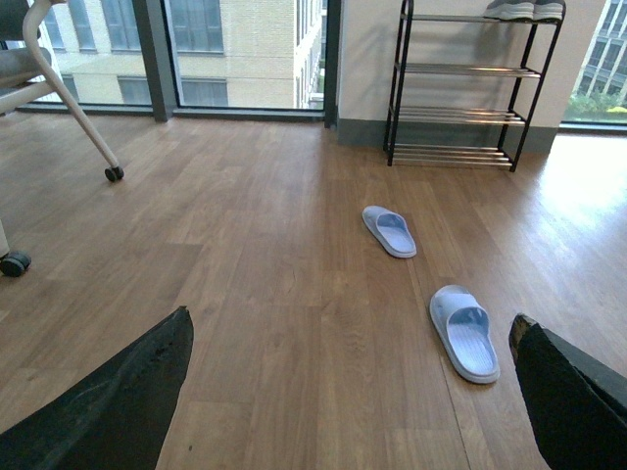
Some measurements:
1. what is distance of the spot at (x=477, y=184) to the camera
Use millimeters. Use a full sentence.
Relative to the camera, the spot at (x=477, y=184) sits at a depth of 1394 millimeters.
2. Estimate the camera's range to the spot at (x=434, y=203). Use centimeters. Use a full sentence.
The camera sees the spot at (x=434, y=203) at a depth of 127.0 centimeters.
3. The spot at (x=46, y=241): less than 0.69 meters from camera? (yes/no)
no
